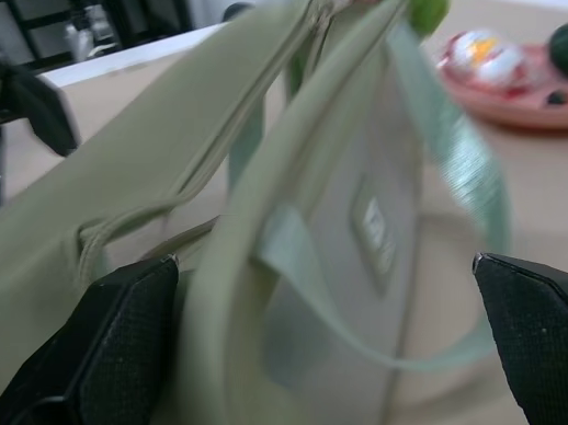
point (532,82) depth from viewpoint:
44 centimeters
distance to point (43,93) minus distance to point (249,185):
13 centimeters
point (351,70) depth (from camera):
14 centimeters
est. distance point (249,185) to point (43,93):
19 centimeters
